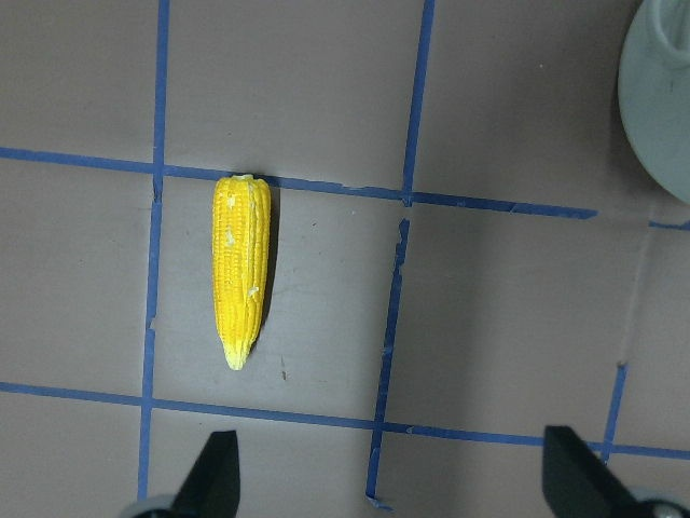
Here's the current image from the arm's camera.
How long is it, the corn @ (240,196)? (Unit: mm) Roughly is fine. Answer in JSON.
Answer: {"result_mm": 188}
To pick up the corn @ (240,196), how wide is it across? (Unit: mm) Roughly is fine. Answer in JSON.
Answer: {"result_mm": 49}
